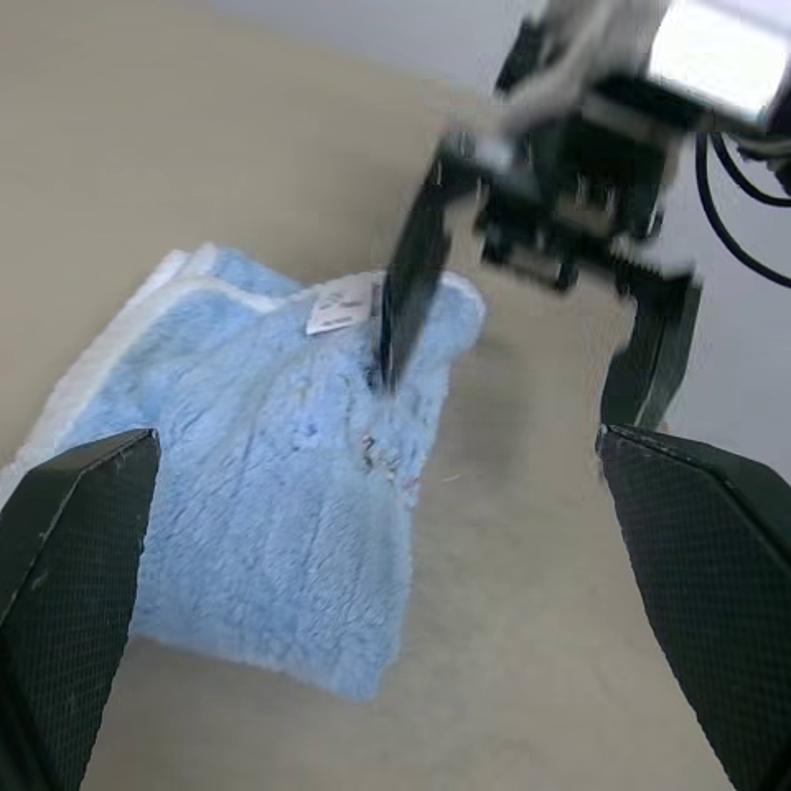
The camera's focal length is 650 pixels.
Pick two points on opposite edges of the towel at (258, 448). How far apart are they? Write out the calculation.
Physical span ≈ 11.7 cm
Endpoints: (50, 394), (418, 490)
Span in pixels = sqrt((418 - 50)^2 + (490 - 394)^2) = 380 px
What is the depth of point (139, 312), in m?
0.22
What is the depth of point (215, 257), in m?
0.25
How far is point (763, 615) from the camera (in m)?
0.06
